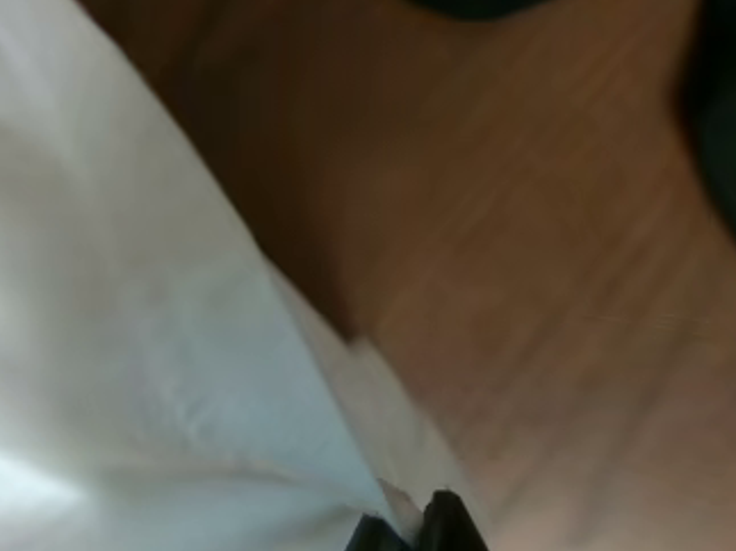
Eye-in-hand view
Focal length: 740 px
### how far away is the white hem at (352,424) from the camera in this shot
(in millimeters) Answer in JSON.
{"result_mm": 215}

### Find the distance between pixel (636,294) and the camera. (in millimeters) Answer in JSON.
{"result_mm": 215}

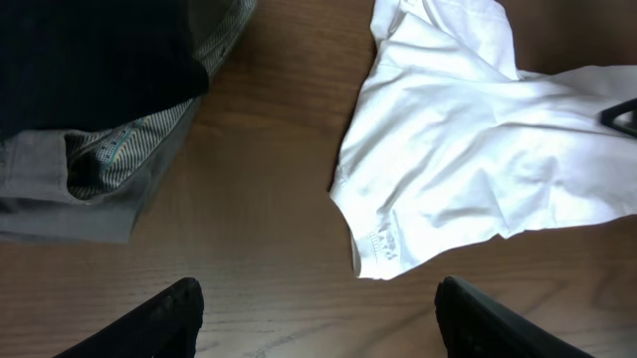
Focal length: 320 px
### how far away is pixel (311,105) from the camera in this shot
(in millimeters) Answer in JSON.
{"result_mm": 321}

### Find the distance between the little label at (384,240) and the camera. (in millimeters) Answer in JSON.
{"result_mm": 317}

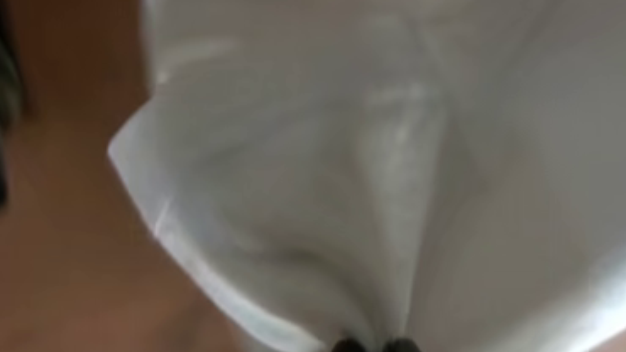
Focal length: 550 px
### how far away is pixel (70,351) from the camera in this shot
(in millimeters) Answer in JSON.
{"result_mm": 349}

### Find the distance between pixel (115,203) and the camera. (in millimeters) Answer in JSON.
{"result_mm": 279}

